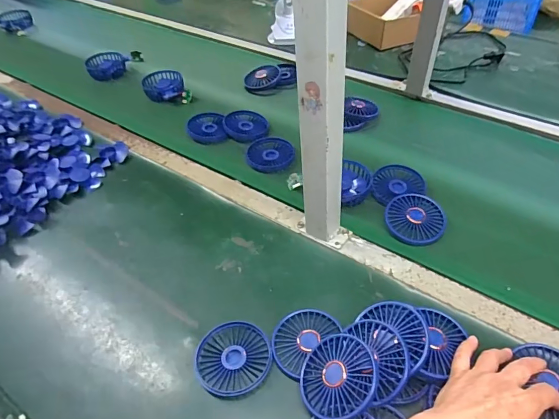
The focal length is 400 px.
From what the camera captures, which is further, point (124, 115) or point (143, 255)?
point (124, 115)

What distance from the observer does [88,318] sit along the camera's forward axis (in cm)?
51.1

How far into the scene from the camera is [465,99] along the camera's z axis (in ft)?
2.625

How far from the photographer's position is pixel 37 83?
0.933 m

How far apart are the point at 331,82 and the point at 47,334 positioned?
1.484 feet

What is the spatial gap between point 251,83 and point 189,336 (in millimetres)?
580

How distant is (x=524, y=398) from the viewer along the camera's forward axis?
34.5 cm

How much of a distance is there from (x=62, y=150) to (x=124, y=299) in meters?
0.370

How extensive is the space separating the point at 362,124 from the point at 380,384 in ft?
1.653

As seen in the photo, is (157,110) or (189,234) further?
(157,110)

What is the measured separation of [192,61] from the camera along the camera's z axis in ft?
3.231

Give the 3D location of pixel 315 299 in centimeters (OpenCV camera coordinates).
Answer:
(4.8, 12.0, 52.7)

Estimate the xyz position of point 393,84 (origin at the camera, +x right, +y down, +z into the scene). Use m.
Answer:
(0.239, -0.261, 0.834)

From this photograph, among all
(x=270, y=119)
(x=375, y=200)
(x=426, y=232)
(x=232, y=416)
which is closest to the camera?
(x=232, y=416)

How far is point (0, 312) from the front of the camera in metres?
0.529

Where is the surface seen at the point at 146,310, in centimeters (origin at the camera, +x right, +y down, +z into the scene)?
(-17.0, 13.0, 51.9)

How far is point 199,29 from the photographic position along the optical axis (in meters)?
1.077

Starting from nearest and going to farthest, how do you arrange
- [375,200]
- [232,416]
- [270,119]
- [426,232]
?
[232,416], [426,232], [375,200], [270,119]

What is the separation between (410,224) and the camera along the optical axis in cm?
57.2

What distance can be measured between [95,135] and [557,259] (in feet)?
2.648

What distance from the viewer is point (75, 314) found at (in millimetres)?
516

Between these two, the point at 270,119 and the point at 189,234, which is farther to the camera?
the point at 270,119

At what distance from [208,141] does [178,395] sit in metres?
0.455
